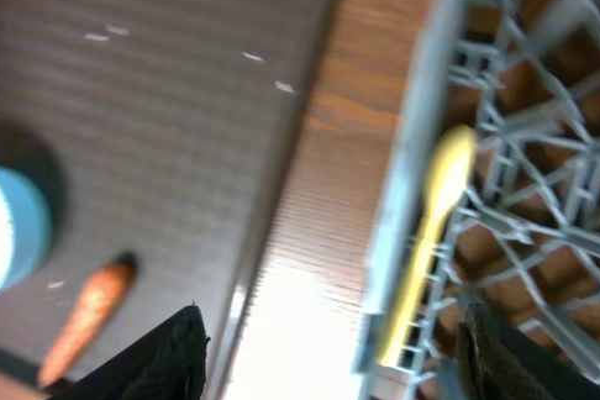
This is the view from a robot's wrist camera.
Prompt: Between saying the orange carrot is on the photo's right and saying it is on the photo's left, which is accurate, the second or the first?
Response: the second

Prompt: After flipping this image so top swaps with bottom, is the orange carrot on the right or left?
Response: left

